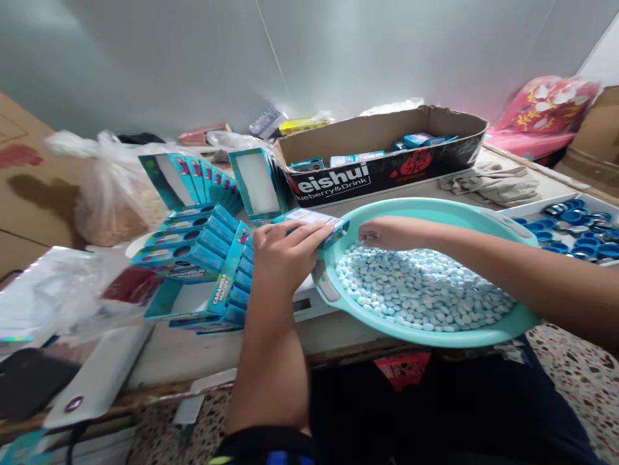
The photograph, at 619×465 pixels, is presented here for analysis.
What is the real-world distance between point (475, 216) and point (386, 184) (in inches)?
9.93

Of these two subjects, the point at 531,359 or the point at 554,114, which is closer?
the point at 531,359

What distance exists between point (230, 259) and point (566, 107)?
5.099 ft

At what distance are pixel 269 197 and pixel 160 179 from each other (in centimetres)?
25.8

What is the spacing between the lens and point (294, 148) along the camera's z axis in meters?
0.698

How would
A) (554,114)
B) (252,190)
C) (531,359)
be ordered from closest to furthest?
(531,359), (252,190), (554,114)

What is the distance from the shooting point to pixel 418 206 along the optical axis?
357 millimetres

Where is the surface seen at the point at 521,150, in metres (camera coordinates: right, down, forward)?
(1.104, -0.565, 0.904)

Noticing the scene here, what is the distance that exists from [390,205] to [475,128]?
38.1 cm

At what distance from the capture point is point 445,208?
33.4cm

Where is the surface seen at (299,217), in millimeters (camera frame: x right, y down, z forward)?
(-13, -33, 331)

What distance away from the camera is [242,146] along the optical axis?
2.831 ft

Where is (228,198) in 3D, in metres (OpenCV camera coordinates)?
(-0.224, -0.131, 0.626)

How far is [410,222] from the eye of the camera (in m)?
0.264

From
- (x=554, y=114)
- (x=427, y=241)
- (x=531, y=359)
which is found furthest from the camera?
(x=554, y=114)

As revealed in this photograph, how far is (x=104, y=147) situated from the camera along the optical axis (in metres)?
0.604

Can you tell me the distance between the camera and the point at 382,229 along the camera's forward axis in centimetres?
29.0

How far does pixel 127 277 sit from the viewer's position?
1.585ft

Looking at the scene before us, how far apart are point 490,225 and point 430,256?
0.381 feet

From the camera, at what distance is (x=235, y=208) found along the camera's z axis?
658 mm

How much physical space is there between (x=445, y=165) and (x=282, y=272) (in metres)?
0.549

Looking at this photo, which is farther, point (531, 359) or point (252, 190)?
point (252, 190)

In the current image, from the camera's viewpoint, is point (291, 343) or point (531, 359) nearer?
point (291, 343)
